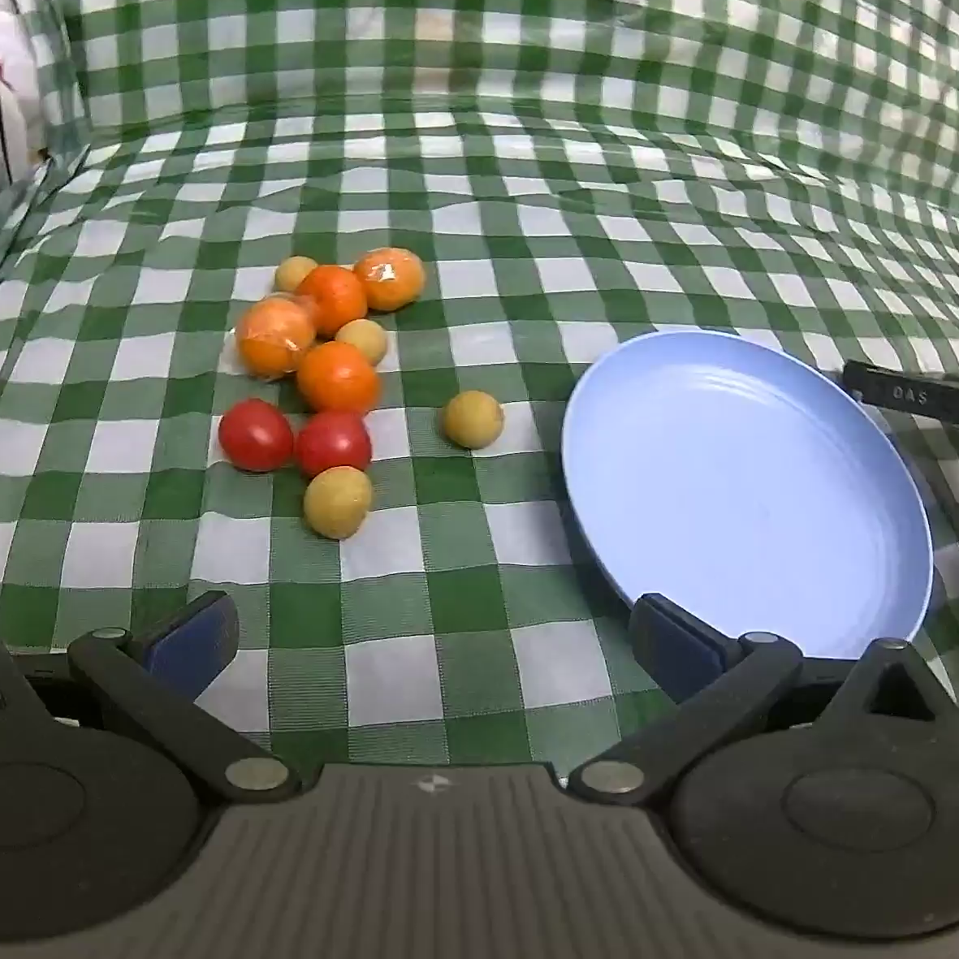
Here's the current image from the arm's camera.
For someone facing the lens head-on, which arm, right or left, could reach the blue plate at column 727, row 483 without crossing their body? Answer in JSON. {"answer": "left"}
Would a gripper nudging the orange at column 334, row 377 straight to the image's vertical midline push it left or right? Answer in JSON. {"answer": "right"}
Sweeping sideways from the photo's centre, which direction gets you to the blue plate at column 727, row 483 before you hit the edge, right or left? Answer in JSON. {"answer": "right"}
